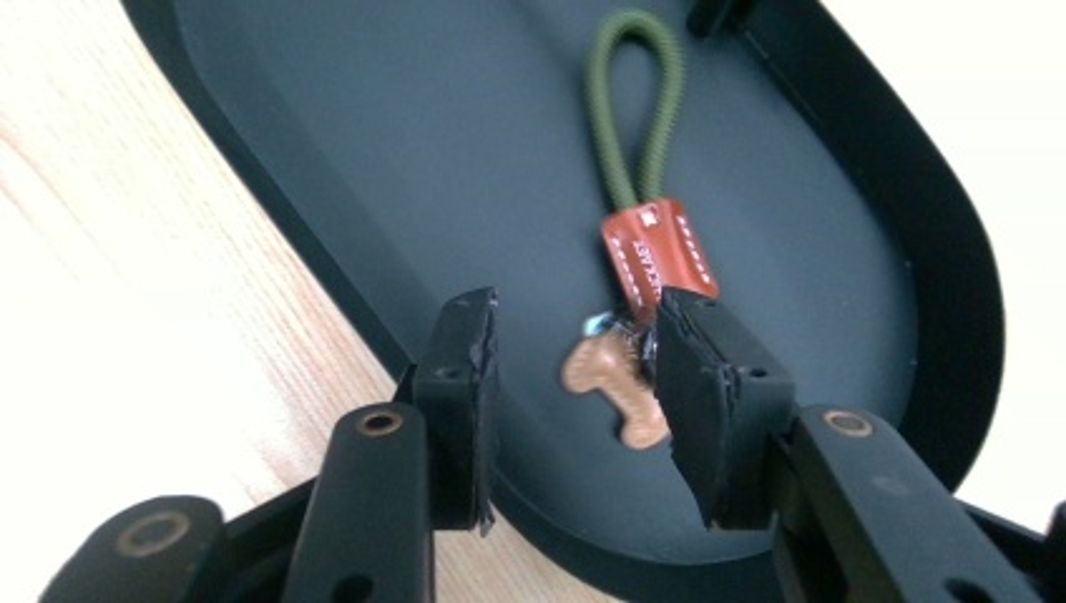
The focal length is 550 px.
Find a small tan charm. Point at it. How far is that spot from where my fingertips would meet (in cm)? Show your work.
Where the fingertips would meet: pixel (575, 332), depth ~ 11.2 cm
Small tan charm: pixel (617, 383), depth ~ 16.7 cm
Ahead = object depth - fingertip depth = 16.7 - 11.2 = 5.5 cm
Right of the fingertips ~ 1.7 cm
Down from the fingertips ~ 1.9 cm
Straight-line distance = sqrt(ahead**2 + right**2 + down**2) = sqrt(5.5**2 + 1.7**2 + 1.9**2) = 6.1 cm
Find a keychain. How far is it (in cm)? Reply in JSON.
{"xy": [647, 244], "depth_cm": 16.0}
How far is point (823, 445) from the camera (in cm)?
6.4
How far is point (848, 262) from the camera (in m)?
0.174
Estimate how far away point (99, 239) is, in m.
0.168
